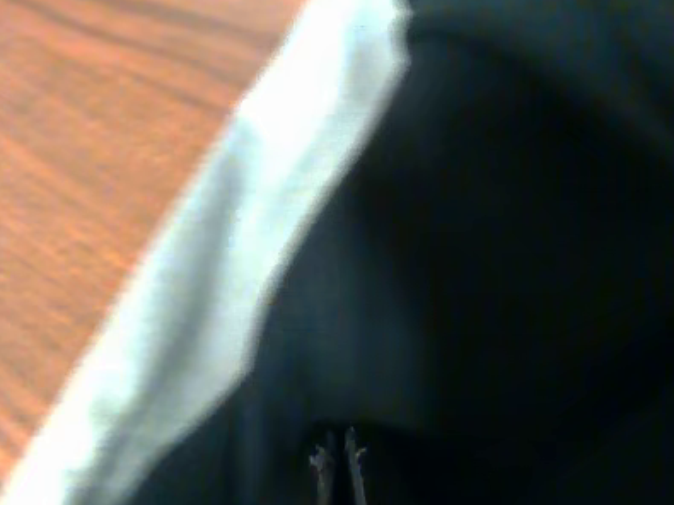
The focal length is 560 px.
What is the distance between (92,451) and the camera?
14.0 cm

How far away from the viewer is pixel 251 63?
0.667 feet

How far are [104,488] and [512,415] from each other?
10.0cm

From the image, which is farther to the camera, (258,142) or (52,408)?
(258,142)

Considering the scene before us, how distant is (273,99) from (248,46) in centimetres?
3.2

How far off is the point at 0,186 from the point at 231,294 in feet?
0.304

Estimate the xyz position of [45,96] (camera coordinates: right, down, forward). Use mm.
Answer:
(-107, -57, 204)

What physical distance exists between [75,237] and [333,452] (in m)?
0.128

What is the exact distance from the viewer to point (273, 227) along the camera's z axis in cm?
16.7

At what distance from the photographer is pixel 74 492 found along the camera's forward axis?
5.34 inches

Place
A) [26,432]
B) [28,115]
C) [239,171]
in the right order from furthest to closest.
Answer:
[28,115] > [239,171] > [26,432]

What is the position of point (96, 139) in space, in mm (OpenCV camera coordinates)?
(-83, -39, 193)

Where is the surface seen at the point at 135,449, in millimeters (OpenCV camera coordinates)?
(-51, 50, 140)

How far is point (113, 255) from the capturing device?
0.554 feet

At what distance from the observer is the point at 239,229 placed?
0.168 m

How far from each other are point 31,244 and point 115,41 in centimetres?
9.1

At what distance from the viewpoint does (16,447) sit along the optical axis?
5.65 inches

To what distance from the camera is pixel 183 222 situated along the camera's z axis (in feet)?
0.561

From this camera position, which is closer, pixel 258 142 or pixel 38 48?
pixel 258 142

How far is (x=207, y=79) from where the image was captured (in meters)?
0.202

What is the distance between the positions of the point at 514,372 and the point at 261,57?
0.142 metres

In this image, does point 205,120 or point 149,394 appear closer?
point 149,394

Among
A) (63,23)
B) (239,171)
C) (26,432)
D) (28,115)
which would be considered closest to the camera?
(26,432)
